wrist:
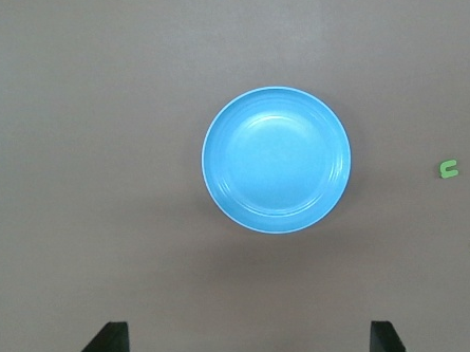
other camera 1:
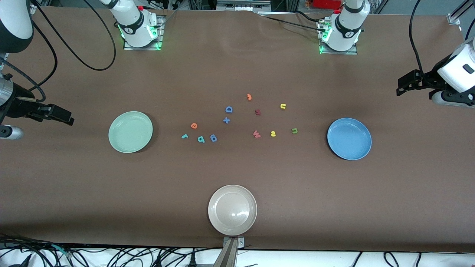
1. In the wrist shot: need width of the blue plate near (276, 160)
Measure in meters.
0.20 metres
